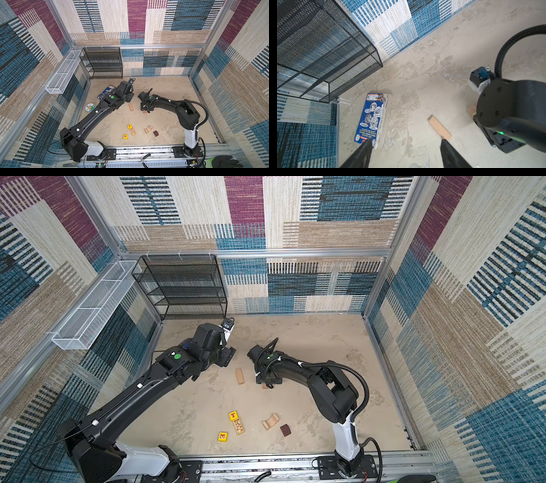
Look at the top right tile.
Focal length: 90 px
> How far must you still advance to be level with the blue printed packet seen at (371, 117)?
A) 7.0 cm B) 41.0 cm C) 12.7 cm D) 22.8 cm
D
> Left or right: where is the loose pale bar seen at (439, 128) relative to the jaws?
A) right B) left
A
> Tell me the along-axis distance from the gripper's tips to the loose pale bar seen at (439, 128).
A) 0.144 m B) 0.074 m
A
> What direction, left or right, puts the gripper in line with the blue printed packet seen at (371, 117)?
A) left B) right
A
